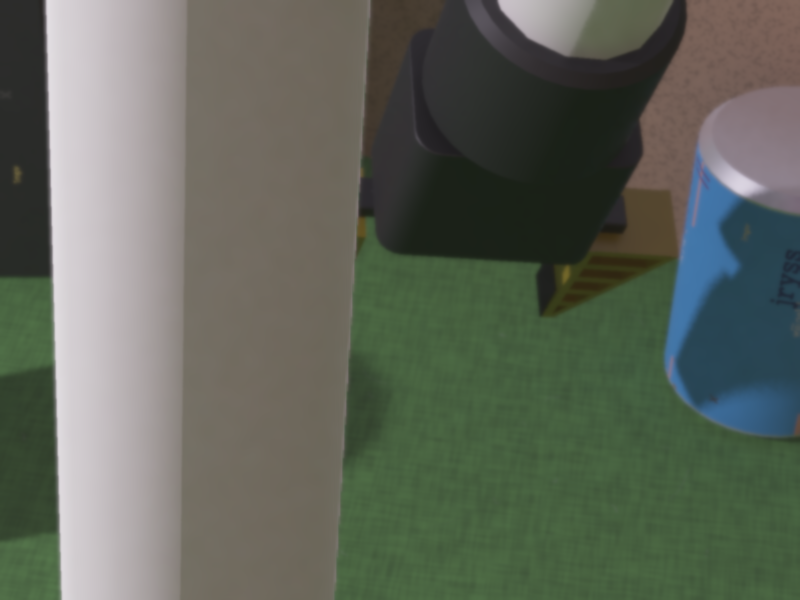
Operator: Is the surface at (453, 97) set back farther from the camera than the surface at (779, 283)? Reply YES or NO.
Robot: NO.
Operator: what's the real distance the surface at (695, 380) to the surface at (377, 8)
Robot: 0.203 m.
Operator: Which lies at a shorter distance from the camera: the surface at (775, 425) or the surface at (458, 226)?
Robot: The surface at (458, 226).
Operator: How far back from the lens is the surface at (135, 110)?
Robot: 0.295 m.
